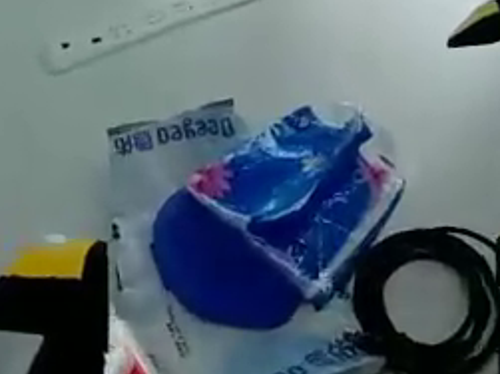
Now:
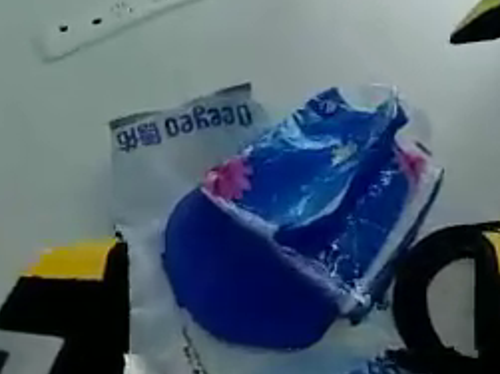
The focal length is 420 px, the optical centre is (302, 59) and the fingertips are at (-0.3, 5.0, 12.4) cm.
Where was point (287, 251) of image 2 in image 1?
[258, 240]
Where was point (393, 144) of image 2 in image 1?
[358, 156]
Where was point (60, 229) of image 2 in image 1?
[60, 221]
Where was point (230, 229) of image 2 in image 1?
[211, 223]
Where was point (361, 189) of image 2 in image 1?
[327, 194]
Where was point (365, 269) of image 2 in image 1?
[328, 262]
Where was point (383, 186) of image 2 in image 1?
[349, 192]
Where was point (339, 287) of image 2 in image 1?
[304, 276]
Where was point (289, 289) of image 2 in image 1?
[261, 277]
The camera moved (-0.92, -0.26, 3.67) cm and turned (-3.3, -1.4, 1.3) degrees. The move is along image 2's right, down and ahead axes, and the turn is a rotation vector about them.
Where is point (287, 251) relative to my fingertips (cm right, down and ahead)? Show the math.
In image 1: (258, 240)
Lens distortion: large, but it has little effect on this depth
Without the rotation = (258, 240) rotated by (3.3, 1.4, -1.3) degrees = (273, 212)
Shift in y = 212 - 251 = -39 px
Pixels from centre = 212 - 59 = 153 px
Depth = (focal length * move down - pixels from centre * move ahead) / shift = (420 * (-0.26) - 153 * 3.67) / (-39) = (-109.2 - 561.51) / (-39) = -670.71 / (-39) = 17.2 cm
Right of the camera: about -0.7 cm
Down from the camera: about 8.5 cm
From the fingertips = (right, down, depth) - fingertips = (-0.7, 8.5, 17.2) - (-0.3, 5.0, 12.4) = (-0.4, 3.5, 4.8) cm
Is that point where the fingertips would close? no
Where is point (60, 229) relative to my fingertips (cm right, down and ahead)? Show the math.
In image 1: (60, 221)
Lens distortion: large, but it has little effect on this depth
Without the rotation = (60, 221) rotated by (3.3, 1.4, -1.3) degrees = (82, 197)
Shift in y = 197 - 229 = -32 px
Pixels from centre = 197 - 59 = 138 px
Depth = (focal length * move down - pixels from centre * move ahead) / shift = (420 * (-0.26) - 138 * 3.67) / (-32) = (-109.2 - 506.46) / (-32) = -615.66 / (-32) = 19.2 cm
Right of the camera: about -13.5 cm
Down from the camera: about 9.5 cm
From the fingertips = (right, down, depth) - fingertips = (-13.5, 9.5, 19.2) - (-0.3, 5.0, 12.4) = (-13.2, 4.5, 6.8) cm
Is that point where the fingertips would close? no
